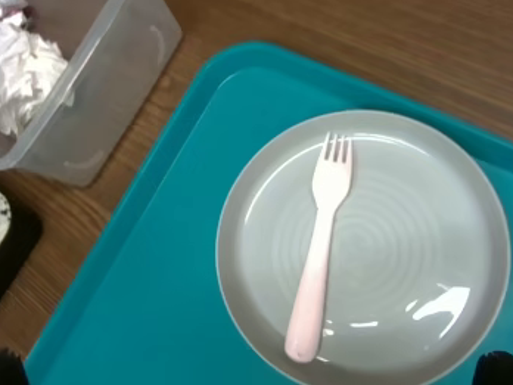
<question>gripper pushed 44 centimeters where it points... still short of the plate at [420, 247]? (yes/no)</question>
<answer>no</answer>
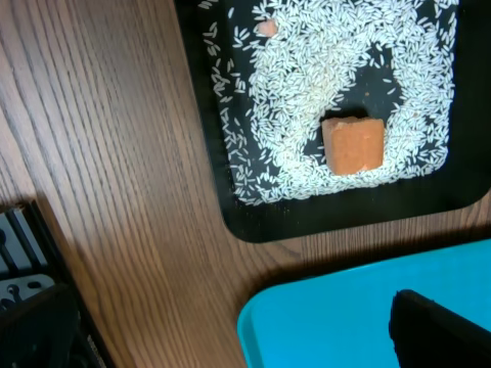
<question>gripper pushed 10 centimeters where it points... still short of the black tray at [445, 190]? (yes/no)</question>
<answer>yes</answer>
